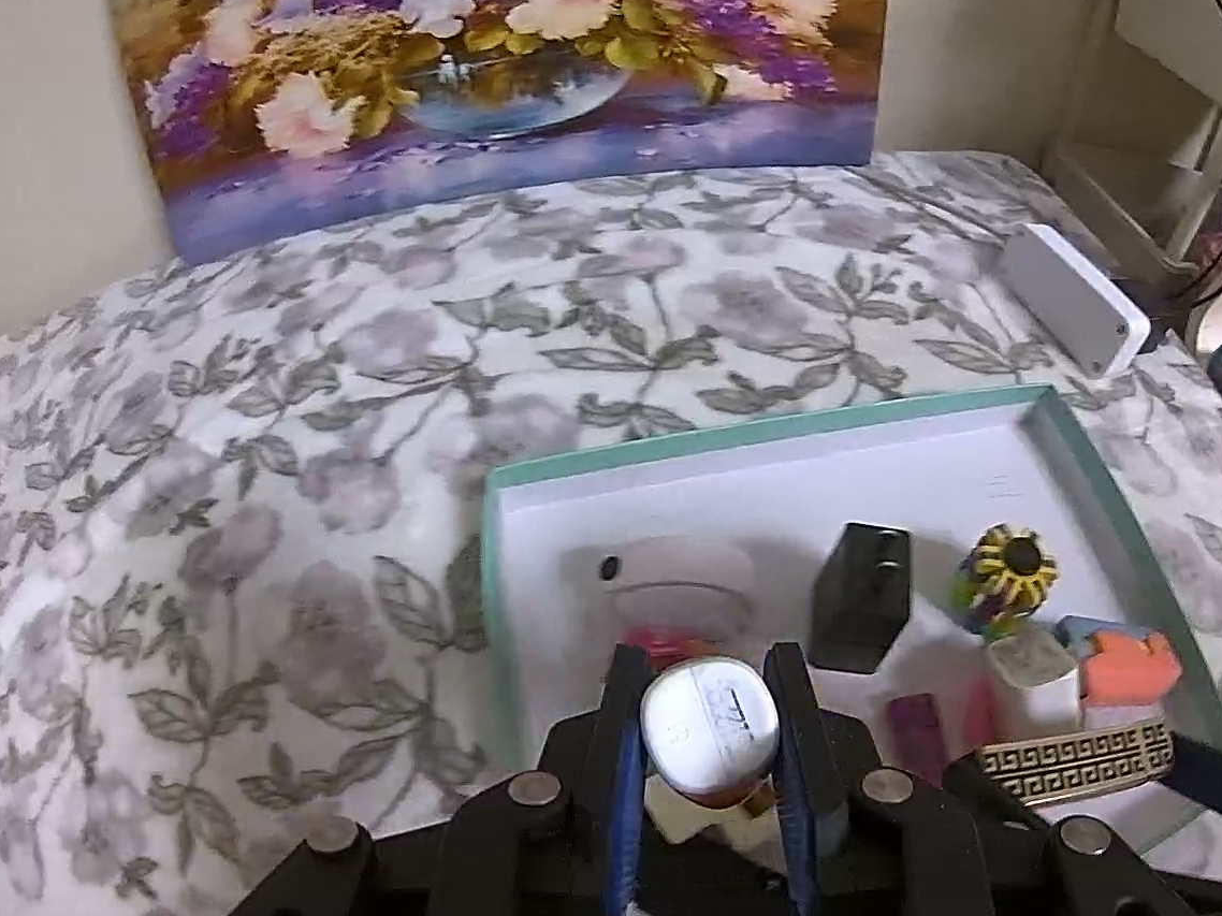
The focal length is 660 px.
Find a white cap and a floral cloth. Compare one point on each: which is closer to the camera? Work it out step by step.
White cap: at (711, 723), depth: about 9.4 cm
Floral cloth: at (168, 592), depth: about 26.1 cm
Comparison: 9.4 < 26.1
Closer to the camera: white cap
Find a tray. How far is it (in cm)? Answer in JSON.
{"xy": [949, 466], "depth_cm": 32.1}
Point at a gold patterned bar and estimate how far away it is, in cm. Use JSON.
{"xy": [1075, 767], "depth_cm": 16.1}
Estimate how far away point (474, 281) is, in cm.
39.0
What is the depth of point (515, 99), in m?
0.404
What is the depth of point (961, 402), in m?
0.316
